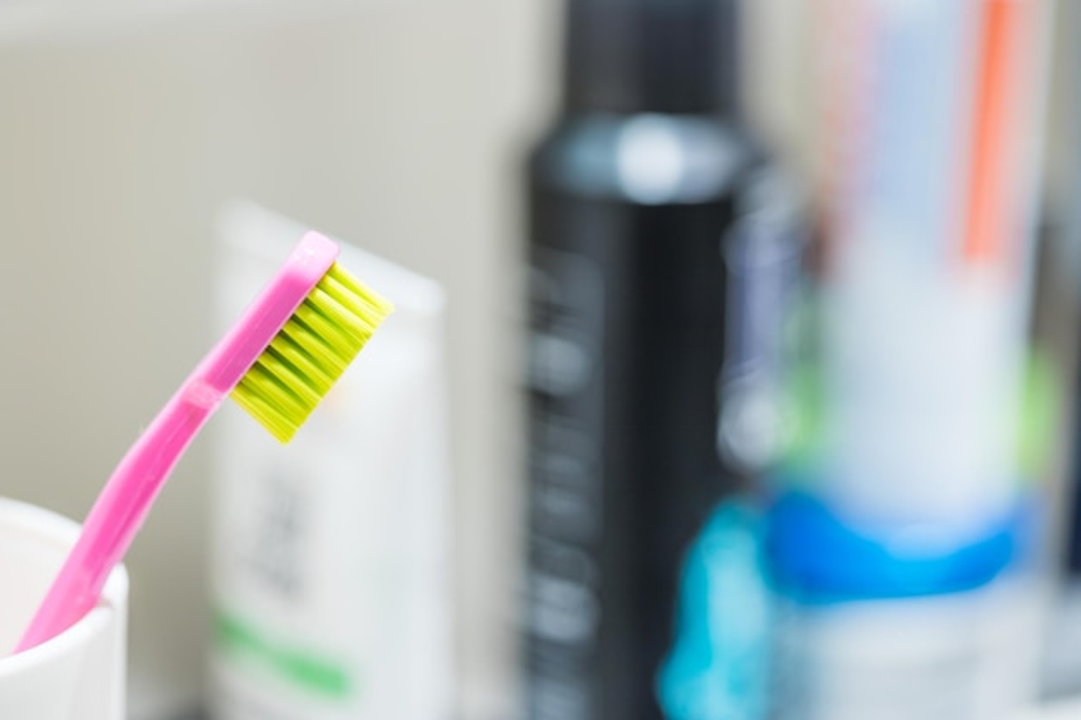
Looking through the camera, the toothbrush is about 388 millimeters away.
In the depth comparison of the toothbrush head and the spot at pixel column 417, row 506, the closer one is the toothbrush head.
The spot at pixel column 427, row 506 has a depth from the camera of 516 millimeters.
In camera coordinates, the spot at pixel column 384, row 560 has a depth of 511 millimeters.
